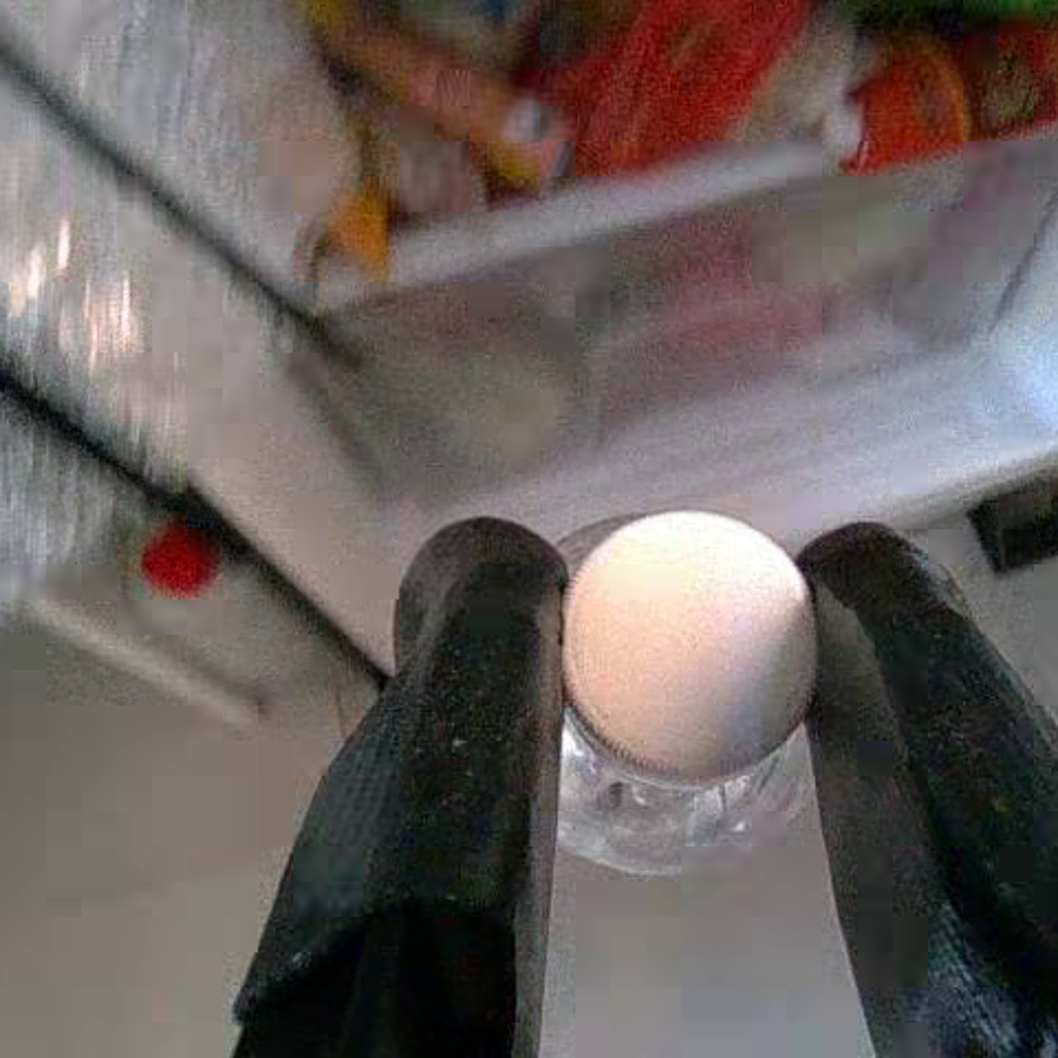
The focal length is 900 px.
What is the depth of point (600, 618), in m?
0.09
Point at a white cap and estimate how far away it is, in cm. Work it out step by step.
Position in the image: (691, 627)
Opposite edges: (689, 512), (689, 781)
Span in the image = 781 - 512 = 269 px
Real span ~ 2.7 cm
Distance = focal length * real span / span in the image = 900 * 2.7 / 269 = 9.0 cm
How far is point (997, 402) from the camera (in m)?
0.75
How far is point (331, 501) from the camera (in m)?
0.54
